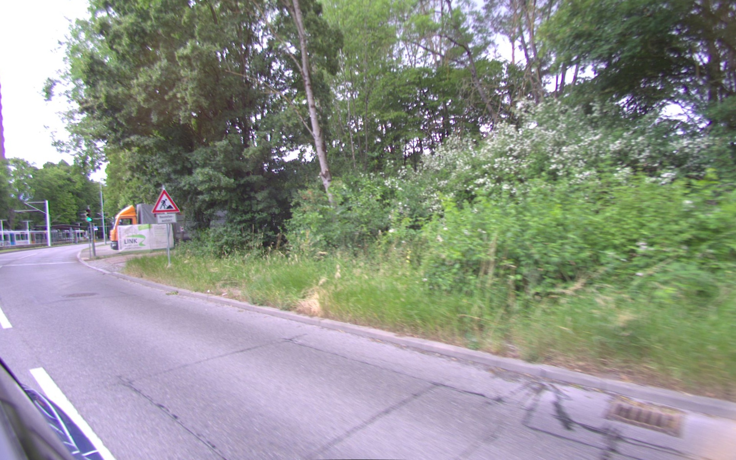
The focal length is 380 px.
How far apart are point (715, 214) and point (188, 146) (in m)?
15.4

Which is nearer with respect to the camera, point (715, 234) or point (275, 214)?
point (715, 234)

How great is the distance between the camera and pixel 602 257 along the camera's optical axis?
501 cm

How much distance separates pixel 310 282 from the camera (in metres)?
7.24

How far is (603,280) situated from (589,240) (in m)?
0.71

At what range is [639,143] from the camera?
9042mm

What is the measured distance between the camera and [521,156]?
11.2 meters

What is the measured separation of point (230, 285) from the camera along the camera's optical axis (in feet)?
33.7

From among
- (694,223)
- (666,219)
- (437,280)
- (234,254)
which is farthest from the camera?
(234,254)

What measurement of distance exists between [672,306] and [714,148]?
739cm

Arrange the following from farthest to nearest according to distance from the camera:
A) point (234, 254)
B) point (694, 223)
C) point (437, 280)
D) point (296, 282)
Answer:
point (234, 254) → point (296, 282) → point (437, 280) → point (694, 223)

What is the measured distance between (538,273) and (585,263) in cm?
57

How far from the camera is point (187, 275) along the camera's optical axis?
10.7m

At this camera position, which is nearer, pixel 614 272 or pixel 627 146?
pixel 614 272

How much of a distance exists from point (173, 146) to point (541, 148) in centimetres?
1190

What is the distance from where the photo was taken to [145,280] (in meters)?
12.6

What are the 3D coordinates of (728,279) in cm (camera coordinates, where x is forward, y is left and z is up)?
(388, -371, -50)

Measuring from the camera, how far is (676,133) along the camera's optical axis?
9370 mm

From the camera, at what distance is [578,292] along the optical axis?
177 inches

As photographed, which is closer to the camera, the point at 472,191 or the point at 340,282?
the point at 340,282

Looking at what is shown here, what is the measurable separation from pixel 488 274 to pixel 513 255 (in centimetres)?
47

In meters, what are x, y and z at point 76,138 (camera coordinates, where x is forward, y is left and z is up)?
(22.63, 16.91, 5.15)

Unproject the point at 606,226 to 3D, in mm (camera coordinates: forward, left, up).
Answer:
(5267, -3360, 32)
